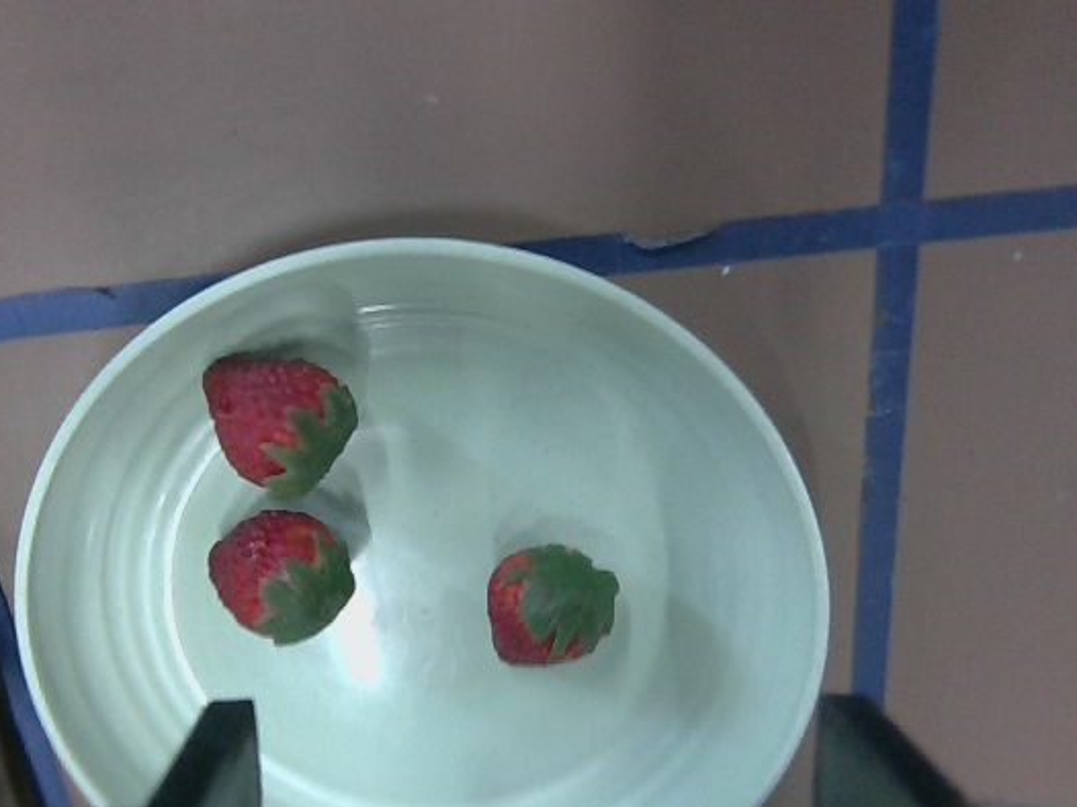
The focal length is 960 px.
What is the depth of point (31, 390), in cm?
23.7
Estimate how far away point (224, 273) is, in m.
0.227
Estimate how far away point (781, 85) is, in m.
0.211
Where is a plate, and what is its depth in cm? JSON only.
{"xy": [465, 803], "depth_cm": 27.3}
